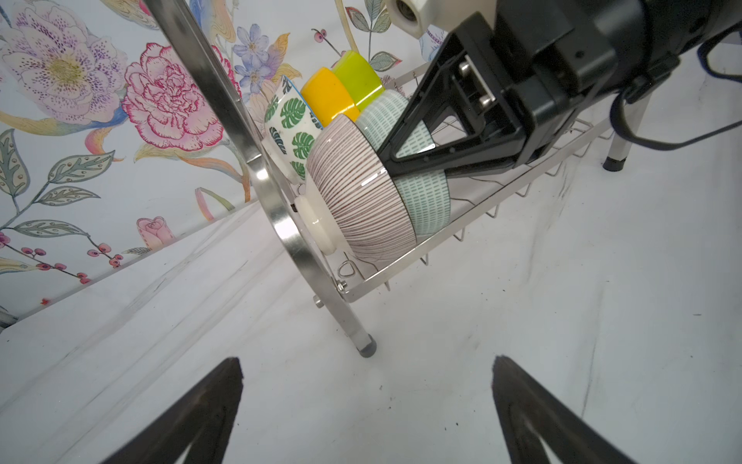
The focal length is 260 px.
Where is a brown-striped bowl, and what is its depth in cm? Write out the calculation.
Location: (354, 182)
Edges: (324, 129), (395, 258)
Apparent size = sqrt((395 - 324)^2 + (258 - 129)^2) = 147 px
Physical size ≈ 9.4 cm
Distance = focal length * physical size / apparent size = 260 * 9.4 / 147 = 16.6 cm
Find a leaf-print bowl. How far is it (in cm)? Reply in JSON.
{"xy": [292, 123], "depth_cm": 23.6}
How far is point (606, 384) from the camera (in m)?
0.167
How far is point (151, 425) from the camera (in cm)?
6.4
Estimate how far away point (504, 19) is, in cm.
12.0
